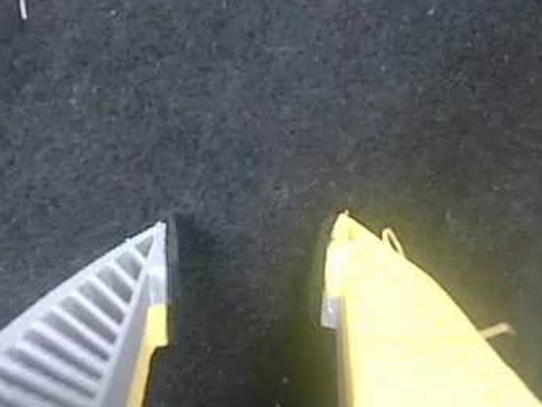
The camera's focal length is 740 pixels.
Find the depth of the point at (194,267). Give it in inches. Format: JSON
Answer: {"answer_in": 5.0}
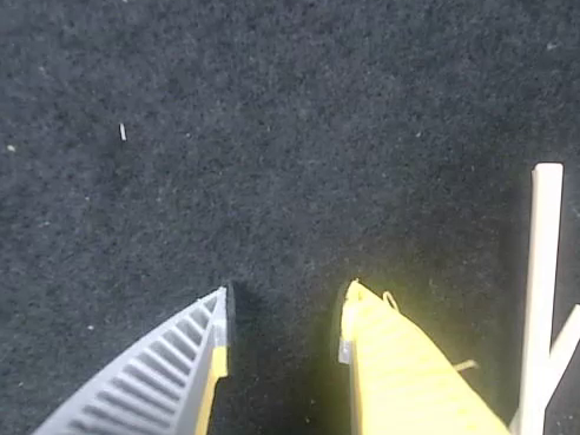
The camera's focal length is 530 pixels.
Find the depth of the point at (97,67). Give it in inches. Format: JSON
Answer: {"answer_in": 4.8}
